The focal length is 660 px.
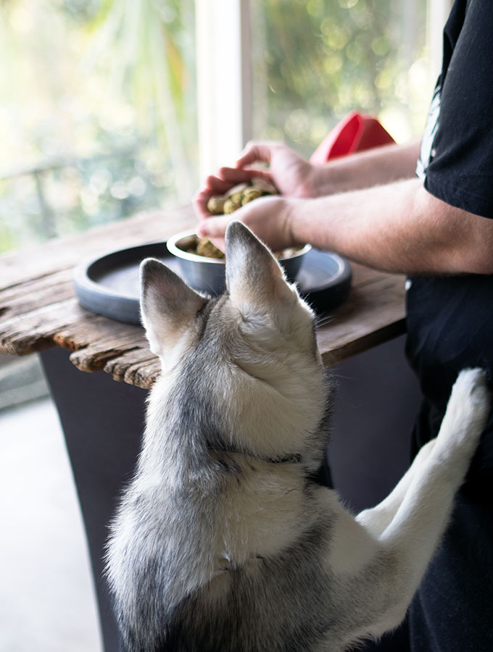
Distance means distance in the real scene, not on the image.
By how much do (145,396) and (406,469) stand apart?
2.24 ft

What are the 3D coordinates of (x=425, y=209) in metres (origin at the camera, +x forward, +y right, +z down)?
(1.03, 0.28, -0.18)

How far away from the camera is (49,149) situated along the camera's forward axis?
9.78 ft

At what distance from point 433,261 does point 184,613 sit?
0.66 m

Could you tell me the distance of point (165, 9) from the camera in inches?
119

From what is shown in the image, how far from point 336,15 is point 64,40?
163 centimetres

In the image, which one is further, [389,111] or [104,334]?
[389,111]

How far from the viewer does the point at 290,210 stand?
4.14 ft

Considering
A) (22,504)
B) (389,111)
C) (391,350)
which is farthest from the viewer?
(389,111)

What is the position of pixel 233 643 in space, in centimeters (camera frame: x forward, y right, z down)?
(88, -2, 42)

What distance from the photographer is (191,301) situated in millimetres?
1007

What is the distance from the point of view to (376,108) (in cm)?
429

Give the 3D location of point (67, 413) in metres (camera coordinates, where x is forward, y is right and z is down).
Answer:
(1.39, -0.37, 0.18)

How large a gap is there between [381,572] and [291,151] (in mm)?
979

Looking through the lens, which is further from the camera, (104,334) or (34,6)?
(34,6)

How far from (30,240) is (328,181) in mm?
1952

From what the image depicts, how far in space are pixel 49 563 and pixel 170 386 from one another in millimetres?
1569

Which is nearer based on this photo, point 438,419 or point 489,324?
point 489,324

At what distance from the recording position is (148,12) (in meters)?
2.98

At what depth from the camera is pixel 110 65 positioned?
2.99m

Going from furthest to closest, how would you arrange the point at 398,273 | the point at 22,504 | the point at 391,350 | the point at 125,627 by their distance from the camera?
the point at 22,504, the point at 391,350, the point at 398,273, the point at 125,627

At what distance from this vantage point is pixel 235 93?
301 cm

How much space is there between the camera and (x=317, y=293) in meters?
1.22
